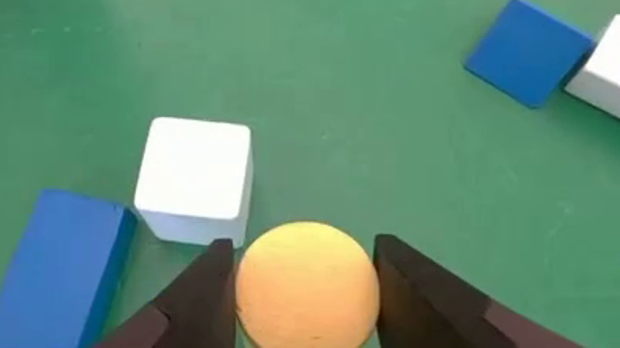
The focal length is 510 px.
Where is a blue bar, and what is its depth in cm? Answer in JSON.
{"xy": [55, 273], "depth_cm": 14.7}
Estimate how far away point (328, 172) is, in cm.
17.0
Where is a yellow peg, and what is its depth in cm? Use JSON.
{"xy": [308, 289], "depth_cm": 9.3}
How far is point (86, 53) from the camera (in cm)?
19.3
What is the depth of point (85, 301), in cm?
14.4
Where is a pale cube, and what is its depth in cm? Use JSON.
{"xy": [195, 178], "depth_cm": 13.8}
